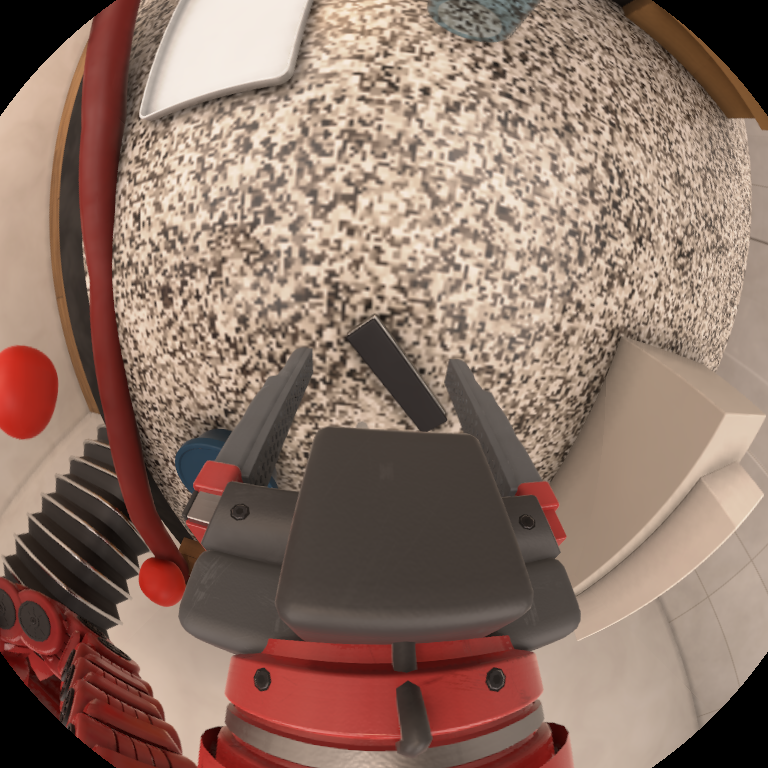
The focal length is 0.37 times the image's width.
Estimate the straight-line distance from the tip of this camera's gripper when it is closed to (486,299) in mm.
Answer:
90

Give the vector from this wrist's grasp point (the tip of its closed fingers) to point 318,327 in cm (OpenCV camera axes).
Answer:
(-4.4, -2.9, 2.5)

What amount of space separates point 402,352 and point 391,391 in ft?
0.10

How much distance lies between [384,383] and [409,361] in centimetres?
2.4

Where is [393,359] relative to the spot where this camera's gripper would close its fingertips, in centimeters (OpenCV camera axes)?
(0.9, -0.6, 2.3)

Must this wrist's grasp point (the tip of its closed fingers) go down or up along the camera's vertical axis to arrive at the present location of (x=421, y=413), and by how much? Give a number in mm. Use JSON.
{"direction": "down", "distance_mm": 34}

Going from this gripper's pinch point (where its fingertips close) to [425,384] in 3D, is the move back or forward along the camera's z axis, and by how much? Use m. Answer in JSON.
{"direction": "forward", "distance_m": 0.043}

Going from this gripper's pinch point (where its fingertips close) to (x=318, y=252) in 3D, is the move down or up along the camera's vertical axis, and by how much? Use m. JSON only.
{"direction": "up", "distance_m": 0.075}

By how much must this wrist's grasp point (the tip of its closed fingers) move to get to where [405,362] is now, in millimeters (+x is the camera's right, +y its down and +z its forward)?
(17, -4, 24)

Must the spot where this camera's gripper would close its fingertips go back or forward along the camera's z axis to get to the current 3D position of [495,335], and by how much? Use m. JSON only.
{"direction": "forward", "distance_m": 0.029}

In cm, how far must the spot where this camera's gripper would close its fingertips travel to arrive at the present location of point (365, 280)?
5.9

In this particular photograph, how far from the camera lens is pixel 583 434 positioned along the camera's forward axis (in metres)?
0.24

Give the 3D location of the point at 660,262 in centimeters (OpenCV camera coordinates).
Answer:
(26.0, -11.4, 15.5)

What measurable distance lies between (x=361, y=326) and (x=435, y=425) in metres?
0.10

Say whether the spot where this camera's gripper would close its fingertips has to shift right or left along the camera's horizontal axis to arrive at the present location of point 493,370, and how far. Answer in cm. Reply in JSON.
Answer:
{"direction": "right", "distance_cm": 8.9}

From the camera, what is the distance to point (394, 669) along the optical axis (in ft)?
0.07

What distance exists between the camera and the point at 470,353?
0.672 ft

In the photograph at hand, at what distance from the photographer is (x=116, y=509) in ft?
1.14

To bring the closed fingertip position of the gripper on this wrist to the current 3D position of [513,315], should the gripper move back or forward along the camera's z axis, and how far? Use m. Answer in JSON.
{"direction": "forward", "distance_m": 0.021}

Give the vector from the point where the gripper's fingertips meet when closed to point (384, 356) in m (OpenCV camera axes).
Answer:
(0.002, -0.008, 0.022)
